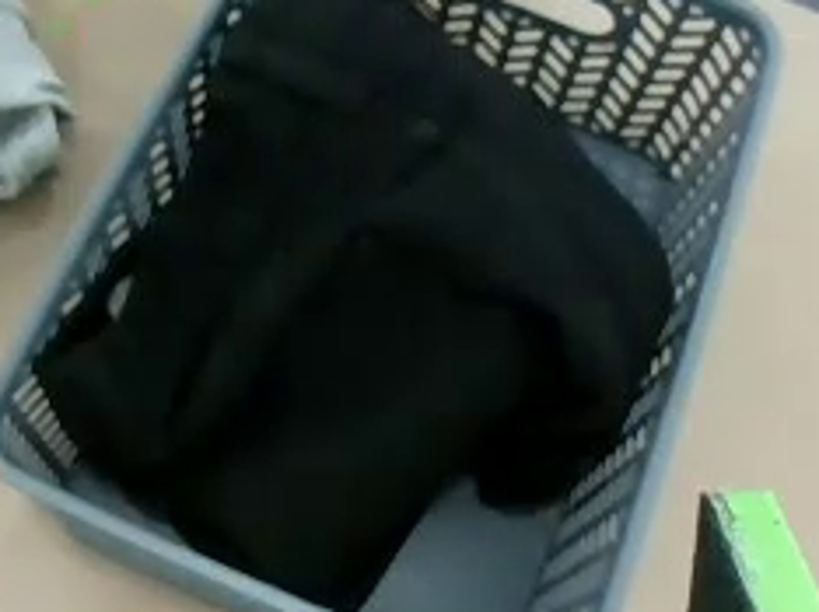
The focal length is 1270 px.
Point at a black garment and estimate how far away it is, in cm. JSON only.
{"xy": [390, 295], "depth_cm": 43.2}
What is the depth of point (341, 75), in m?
0.464
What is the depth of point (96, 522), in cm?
39.7
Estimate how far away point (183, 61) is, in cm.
47.6
